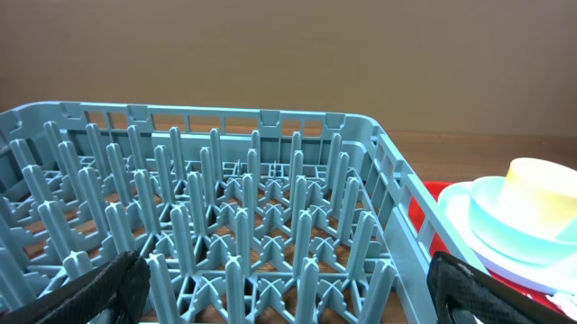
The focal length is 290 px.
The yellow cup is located 32.8 cm from the end effector's fingertips.
